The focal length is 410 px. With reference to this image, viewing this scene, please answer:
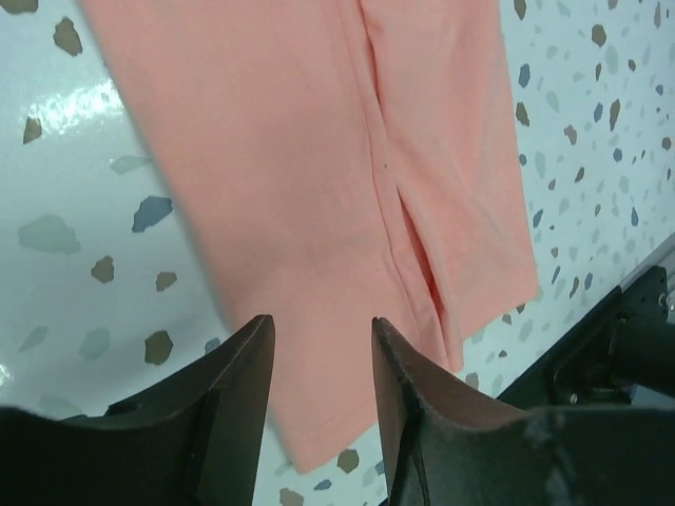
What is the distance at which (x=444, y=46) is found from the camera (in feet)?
0.790

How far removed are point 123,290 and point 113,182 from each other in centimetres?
4.5

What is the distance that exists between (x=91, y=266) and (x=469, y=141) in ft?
0.731

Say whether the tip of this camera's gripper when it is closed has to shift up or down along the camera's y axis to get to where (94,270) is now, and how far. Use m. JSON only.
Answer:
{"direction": "up", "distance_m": 0.019}

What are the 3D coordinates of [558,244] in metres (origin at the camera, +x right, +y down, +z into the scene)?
(0.176, -0.010, 0.335)

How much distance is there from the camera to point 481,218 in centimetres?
28.2

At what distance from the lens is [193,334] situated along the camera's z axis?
0.192 metres

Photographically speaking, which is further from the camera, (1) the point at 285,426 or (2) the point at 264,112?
(1) the point at 285,426

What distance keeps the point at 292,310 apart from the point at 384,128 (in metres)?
0.112

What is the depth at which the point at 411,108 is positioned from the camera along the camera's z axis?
0.773ft

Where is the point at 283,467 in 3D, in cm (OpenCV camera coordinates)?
(-3.4, 11.9, 23.0)

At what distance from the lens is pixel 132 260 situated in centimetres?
17.3

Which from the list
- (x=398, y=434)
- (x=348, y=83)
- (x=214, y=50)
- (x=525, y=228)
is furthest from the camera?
(x=525, y=228)

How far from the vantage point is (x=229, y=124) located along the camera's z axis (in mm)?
185

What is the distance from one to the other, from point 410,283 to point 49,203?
0.617ft

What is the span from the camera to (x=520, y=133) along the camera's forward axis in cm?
28.9

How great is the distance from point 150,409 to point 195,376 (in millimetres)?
20

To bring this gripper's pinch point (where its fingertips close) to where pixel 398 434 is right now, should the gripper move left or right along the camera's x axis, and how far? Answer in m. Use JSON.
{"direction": "right", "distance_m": 0.020}

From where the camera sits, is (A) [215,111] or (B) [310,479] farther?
(B) [310,479]

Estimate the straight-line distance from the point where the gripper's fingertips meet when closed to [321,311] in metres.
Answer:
0.078

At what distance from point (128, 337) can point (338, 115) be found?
0.477 feet

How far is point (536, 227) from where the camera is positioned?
1.036ft

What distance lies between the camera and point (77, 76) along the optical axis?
0.153 meters

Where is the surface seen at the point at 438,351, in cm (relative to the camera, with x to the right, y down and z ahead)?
(6.2, 6.3, 27.0)

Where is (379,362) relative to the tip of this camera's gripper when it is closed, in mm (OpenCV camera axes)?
(18, 7, -27)

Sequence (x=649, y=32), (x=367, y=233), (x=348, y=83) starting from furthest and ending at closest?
(x=649, y=32) → (x=367, y=233) → (x=348, y=83)

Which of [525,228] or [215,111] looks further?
[525,228]
